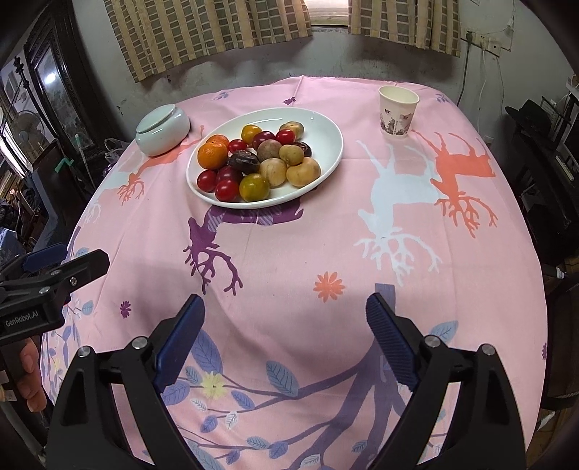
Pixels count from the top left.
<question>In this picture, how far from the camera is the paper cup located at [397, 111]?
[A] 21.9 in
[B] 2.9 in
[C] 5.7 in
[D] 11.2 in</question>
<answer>[D] 11.2 in</answer>
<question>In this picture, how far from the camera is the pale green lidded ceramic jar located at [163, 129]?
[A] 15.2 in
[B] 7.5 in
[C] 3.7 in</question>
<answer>[A] 15.2 in</answer>
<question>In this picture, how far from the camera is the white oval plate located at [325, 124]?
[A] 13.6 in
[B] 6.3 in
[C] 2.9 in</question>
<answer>[A] 13.6 in</answer>
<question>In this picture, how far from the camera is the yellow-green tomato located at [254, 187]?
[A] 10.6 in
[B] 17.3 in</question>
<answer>[A] 10.6 in</answer>
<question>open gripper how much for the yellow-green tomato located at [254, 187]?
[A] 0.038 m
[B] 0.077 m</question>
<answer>[A] 0.038 m</answer>
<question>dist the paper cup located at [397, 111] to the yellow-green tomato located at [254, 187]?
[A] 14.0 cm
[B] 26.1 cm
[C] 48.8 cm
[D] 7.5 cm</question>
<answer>[B] 26.1 cm</answer>
